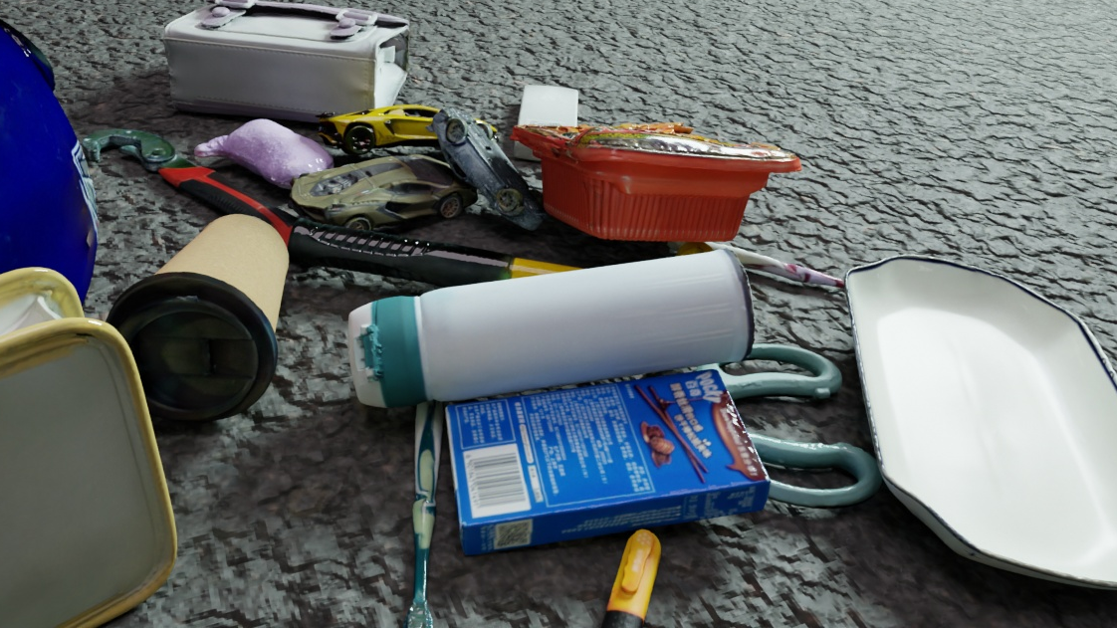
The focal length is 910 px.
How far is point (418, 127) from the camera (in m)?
0.758
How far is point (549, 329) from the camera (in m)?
0.487
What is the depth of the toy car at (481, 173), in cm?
71.7
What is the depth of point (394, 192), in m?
0.689
